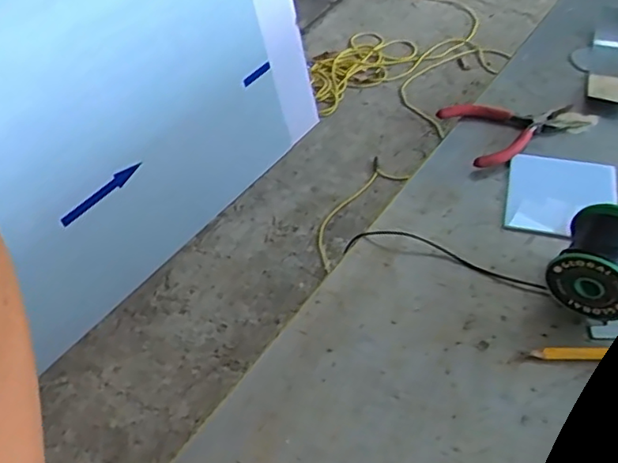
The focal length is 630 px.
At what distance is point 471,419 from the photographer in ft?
1.54

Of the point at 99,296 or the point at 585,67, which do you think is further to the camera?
the point at 99,296

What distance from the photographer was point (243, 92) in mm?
1722

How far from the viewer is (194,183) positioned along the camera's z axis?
73.87 inches

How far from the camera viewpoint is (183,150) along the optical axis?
5.984 feet

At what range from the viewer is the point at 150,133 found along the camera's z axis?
5.902 ft

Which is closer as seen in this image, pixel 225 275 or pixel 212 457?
pixel 212 457

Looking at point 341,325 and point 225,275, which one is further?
point 225,275

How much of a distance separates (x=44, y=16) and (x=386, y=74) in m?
1.11

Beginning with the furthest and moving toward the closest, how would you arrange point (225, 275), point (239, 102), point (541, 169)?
point (239, 102) → point (225, 275) → point (541, 169)

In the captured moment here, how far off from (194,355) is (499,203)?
0.94 metres

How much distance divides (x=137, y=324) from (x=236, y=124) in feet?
2.12

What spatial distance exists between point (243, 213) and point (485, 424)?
127.8 centimetres

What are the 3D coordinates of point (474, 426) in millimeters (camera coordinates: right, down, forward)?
(123, 145, 466)

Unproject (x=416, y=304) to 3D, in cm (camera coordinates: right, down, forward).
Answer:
(9.4, 6.3, 54.3)

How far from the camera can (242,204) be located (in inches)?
67.18

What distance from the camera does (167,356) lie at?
1398 millimetres

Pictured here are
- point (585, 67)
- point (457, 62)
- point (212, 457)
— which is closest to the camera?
point (212, 457)

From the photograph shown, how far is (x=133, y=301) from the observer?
59.61 inches

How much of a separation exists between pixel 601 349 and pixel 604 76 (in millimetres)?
378

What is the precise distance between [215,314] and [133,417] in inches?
11.59

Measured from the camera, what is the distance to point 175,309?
1489 mm

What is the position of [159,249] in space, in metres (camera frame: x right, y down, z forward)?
(-0.472, 0.056, 1.971)
